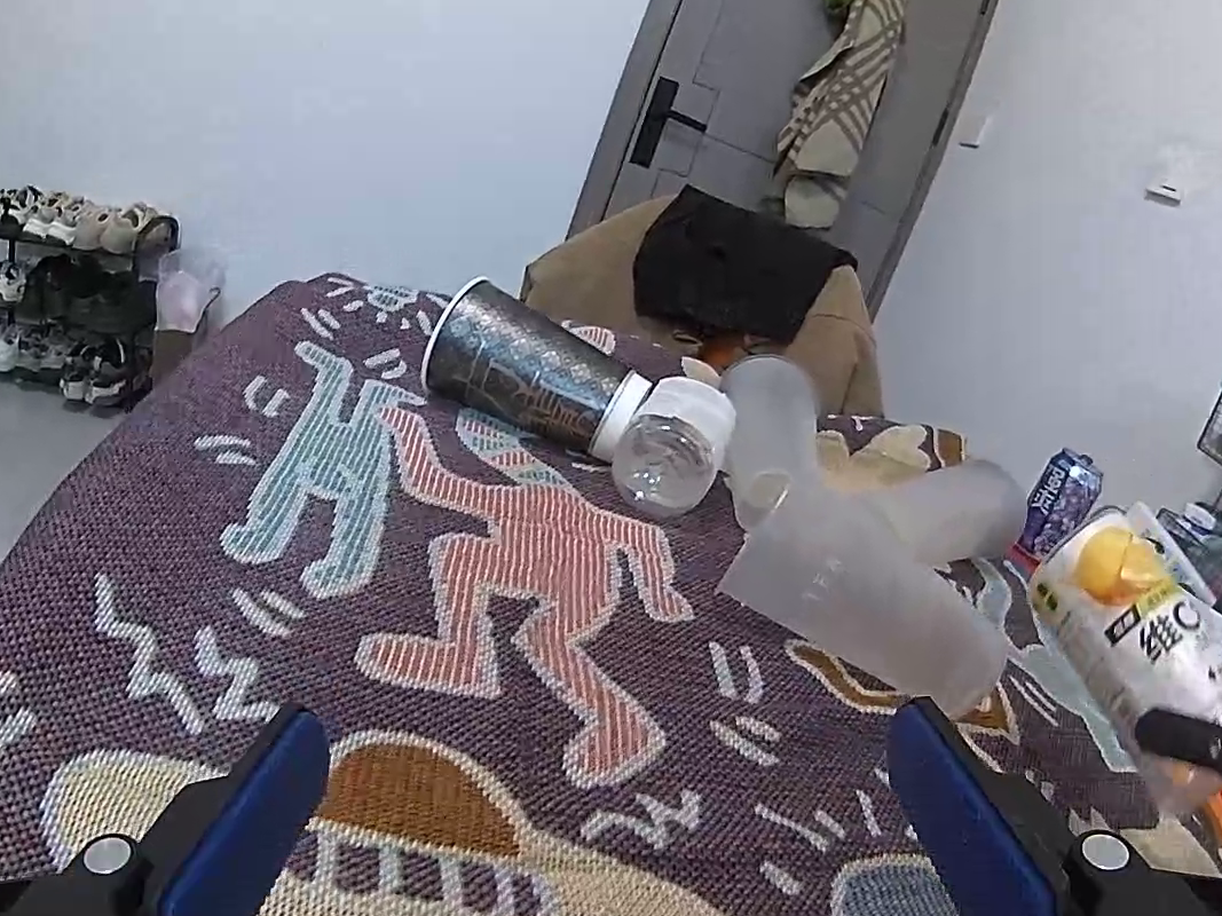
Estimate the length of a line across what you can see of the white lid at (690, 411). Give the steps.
Real size ≈ 5.9 cm
Endpoints: (655, 387), (729, 438)
Size in pixels = sqrt((729 - 655)^2 + (438 - 387)^2) = 90 px
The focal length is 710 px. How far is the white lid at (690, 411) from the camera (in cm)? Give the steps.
Depth = focal length * real size / size in pixels = 710 * 5.9 / 90 = 46.5 cm
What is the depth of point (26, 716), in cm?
16.1
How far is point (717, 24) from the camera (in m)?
1.430
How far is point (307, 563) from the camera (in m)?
0.292
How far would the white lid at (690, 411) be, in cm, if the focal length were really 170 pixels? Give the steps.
Depth = focal length * real size / size in pixels = 170 * 5.9 / 90 = 11.1 cm
